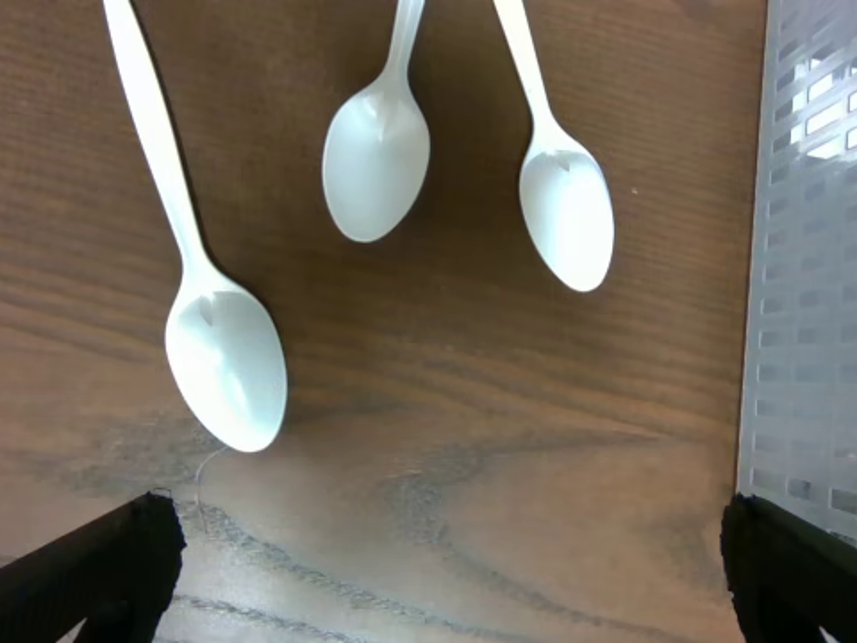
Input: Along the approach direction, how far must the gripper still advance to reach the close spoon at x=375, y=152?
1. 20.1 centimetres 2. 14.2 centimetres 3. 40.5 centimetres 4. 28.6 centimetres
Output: 2
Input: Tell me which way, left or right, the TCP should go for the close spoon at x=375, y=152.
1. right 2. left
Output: 2
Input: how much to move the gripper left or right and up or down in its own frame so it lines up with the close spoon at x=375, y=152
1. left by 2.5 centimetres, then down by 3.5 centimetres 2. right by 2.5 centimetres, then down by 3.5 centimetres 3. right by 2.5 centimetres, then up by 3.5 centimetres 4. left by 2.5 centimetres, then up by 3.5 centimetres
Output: 4
